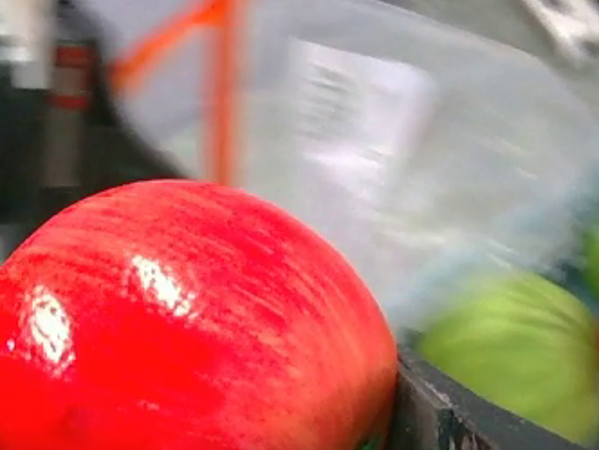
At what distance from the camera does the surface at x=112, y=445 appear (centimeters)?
9.5 centimeters.
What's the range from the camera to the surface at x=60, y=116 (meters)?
0.214 meters.
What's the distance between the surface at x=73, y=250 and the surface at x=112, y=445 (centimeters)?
3.1 centimeters.
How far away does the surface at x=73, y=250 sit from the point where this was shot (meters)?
0.108 meters.
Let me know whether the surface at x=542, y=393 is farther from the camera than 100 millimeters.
Yes.
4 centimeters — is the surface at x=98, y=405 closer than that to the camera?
No.
